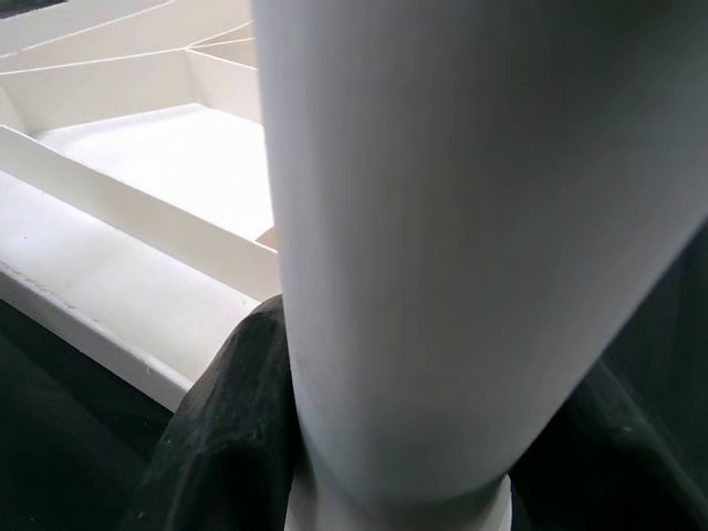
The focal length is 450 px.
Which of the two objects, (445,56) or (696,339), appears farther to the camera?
(696,339)

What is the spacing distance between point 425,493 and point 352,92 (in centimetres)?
5.1

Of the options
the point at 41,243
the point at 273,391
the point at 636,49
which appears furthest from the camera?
the point at 41,243

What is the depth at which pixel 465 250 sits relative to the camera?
51 millimetres

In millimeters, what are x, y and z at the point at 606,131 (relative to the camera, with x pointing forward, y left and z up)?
(42, -24, 12)

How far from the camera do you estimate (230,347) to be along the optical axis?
6.6 cm

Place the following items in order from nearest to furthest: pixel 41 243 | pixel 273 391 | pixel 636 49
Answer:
pixel 636 49 < pixel 273 391 < pixel 41 243

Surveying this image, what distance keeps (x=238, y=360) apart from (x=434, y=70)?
0.046 m

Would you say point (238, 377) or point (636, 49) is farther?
point (238, 377)

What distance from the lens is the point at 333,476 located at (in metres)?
0.063

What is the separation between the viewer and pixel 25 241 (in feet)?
0.631

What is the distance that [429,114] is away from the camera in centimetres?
4.4

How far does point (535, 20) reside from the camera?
0.124ft

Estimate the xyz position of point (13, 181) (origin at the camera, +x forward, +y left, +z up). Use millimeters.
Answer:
(226, 174, 40)

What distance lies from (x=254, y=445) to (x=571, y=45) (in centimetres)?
5.5

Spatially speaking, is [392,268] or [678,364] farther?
[678,364]

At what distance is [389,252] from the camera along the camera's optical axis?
53mm

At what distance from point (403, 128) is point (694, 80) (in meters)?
0.027

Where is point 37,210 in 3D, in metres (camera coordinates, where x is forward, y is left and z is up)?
(0.212, 0.152, 0.024)

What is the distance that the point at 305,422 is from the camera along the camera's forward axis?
0.205 feet

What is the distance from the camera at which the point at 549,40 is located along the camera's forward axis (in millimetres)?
38
